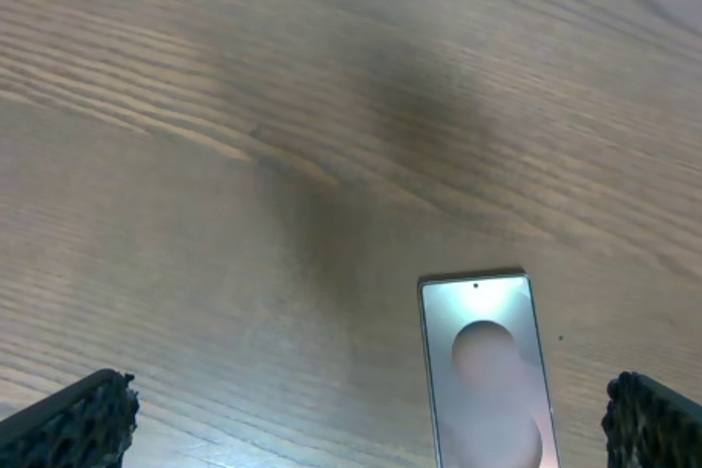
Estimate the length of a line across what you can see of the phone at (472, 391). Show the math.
Real size ≈ 7.6 cm
Endpoints: (431, 397), (545, 383)
Size in pixels = √((545 - 431)² + (397 - 383)²) = 115 px
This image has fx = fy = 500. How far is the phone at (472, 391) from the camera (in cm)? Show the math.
Distance from the camera = focal length · real size / size in pixels = 500 · 7.6 / 115 = 33.0 cm
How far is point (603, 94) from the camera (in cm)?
40.0
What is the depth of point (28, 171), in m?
0.332
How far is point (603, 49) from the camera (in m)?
0.411
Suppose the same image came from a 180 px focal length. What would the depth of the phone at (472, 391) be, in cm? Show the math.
Distance from the camera = focal length · real size / size in pixels = 180 · 7.6 / 115 = 11.9 cm
